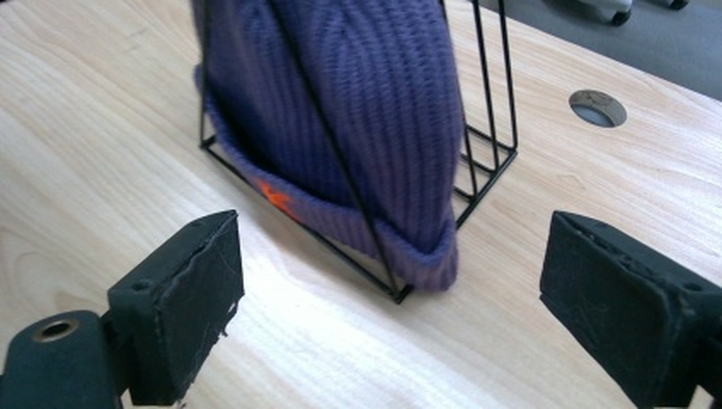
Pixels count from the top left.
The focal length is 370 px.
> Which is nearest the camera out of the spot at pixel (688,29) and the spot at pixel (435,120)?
Looks like the spot at pixel (435,120).
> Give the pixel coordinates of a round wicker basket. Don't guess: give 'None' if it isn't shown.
None
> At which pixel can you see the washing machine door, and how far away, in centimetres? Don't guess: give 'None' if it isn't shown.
None
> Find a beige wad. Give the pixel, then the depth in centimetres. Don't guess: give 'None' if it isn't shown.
None
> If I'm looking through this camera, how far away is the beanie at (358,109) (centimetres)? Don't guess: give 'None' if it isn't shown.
It's 14.4 centimeters away.
